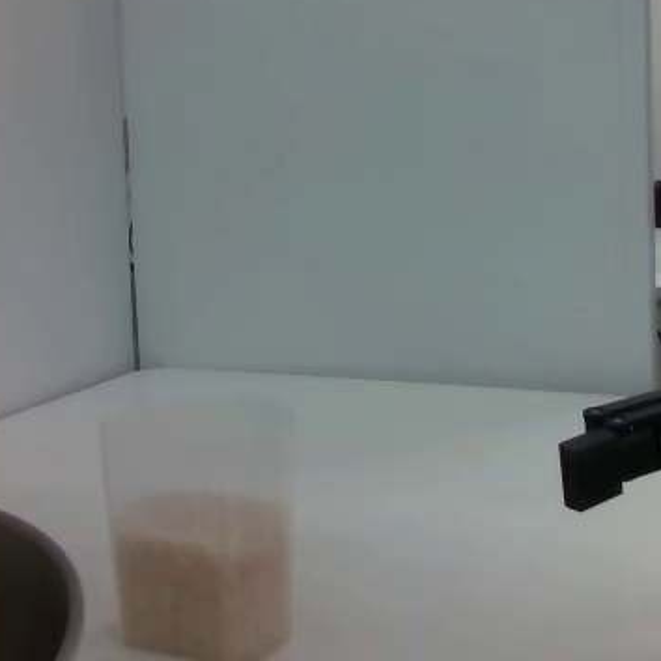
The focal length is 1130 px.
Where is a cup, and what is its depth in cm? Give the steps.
Location: (202, 527)
Edges: (111, 532), (290, 528)
Size in the image = sqrt((290 - 111)**2 + (532 - 528)**2) = 179 px
Real size ~ 6.2 cm
Depth = focal length * real size / size in the image = 1130 * 6.2 / 179 = 39.1 cm
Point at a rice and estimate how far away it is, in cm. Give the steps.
Location: (202, 574)
Edges: (118, 576), (288, 576)
Size in the image = 288 - 118 = 170 px
Real size ~ 5.9 cm
Depth = focal length * real size / size in the image = 1130 * 5.9 / 170 = 39.2 cm
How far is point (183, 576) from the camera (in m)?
0.38
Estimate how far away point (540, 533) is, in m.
0.50
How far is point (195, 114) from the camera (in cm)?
86.5
